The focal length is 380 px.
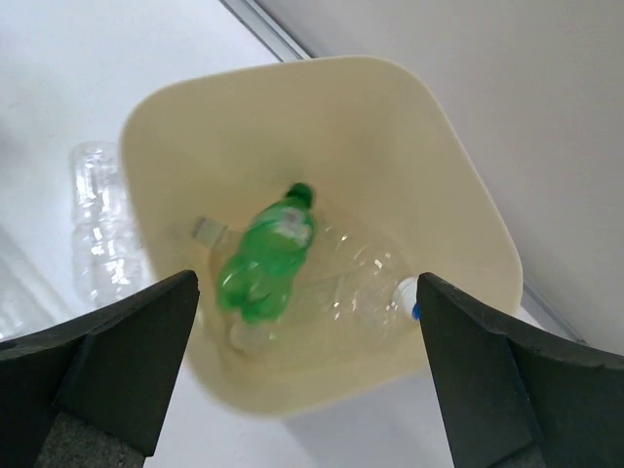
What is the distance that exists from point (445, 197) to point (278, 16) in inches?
17.80

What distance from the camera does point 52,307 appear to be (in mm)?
411

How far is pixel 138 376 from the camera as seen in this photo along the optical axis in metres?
0.10

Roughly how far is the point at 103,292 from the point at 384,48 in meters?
0.43

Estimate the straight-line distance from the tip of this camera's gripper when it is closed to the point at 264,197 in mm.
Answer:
227

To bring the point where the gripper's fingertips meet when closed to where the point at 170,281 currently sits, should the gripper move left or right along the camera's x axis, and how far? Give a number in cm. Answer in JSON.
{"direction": "left", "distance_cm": 4.6}

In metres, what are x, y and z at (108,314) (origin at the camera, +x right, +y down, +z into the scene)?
(-0.055, 0.022, 0.098)

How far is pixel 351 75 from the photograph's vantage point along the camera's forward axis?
0.27 meters

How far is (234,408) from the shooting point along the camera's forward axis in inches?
7.44

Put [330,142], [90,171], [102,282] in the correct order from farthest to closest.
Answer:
[90,171]
[102,282]
[330,142]

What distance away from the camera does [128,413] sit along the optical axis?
0.10 metres

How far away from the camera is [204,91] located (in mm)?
238

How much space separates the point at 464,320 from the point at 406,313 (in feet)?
0.73

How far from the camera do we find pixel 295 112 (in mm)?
290

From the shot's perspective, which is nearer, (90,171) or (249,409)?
(249,409)

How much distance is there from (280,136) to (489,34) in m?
0.23

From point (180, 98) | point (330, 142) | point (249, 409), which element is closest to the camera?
point (249, 409)

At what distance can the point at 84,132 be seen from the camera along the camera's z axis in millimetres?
479

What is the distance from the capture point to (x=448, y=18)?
37.6 centimetres

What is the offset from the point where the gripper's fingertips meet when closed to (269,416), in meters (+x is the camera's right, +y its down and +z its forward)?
(-0.020, 0.073, 0.041)

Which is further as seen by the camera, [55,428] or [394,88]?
[394,88]

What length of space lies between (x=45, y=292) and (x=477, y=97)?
20.33 inches

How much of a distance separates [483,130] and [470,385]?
0.40 metres

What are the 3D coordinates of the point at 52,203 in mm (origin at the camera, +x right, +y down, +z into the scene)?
(-316, -33, 445)

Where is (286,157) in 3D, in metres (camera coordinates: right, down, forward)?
(-0.030, -0.065, 0.336)

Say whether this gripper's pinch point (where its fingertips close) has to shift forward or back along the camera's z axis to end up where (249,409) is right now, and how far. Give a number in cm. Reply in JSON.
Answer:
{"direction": "forward", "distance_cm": 4.4}

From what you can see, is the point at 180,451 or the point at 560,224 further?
the point at 560,224
